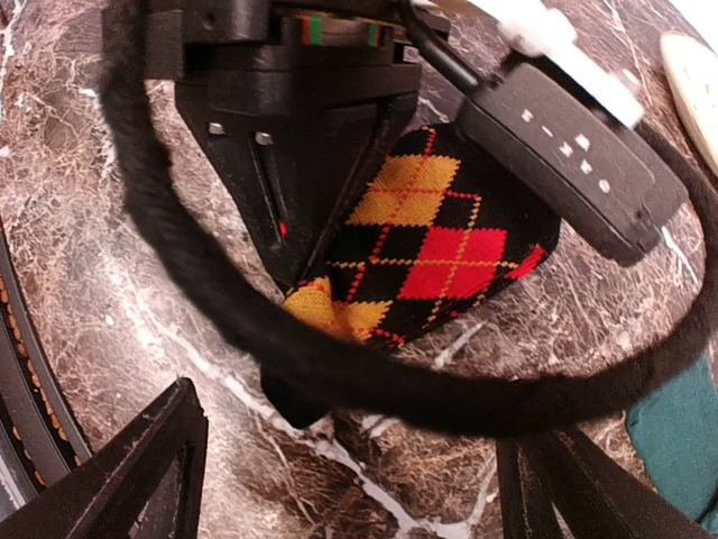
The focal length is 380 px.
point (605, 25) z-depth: 0.241 m
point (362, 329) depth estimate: 0.152 m
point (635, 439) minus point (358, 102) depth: 0.063 m
